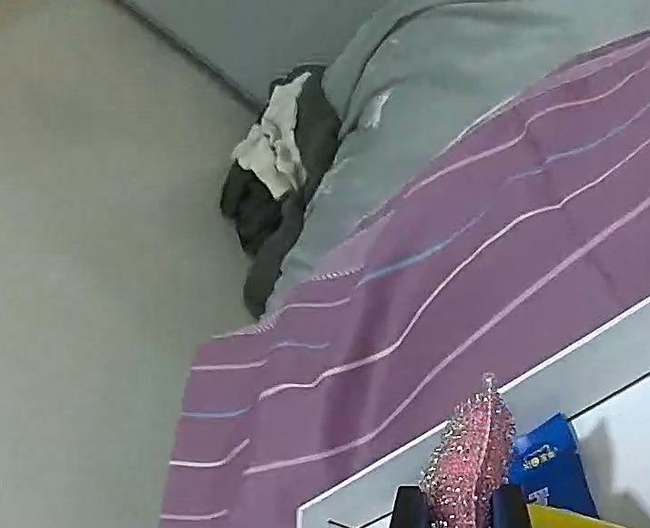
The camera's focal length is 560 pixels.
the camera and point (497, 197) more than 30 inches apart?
No
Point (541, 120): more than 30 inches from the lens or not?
No
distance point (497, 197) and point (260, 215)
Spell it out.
Twenty-one inches
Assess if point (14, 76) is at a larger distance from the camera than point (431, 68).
Yes
